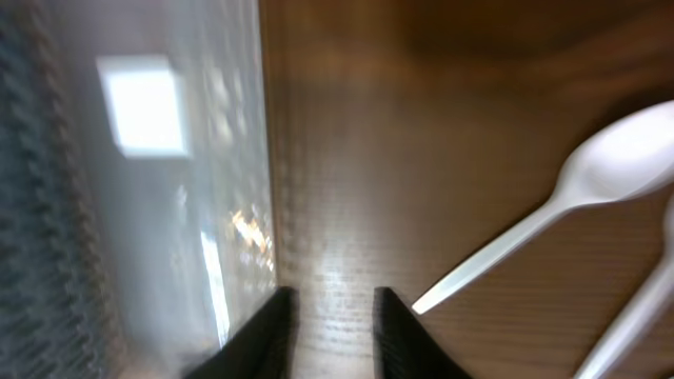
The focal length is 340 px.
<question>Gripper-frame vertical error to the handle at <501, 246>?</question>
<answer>40 millimetres down.</answer>
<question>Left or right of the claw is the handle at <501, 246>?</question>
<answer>Right.</answer>
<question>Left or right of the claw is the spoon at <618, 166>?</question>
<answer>Right.</answer>
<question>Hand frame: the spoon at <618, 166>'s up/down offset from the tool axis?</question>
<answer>8 millimetres up.</answer>
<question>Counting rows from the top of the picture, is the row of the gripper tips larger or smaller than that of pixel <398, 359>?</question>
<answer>Smaller.</answer>
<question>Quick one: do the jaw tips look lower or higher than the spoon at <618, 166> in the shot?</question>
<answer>Lower.</answer>
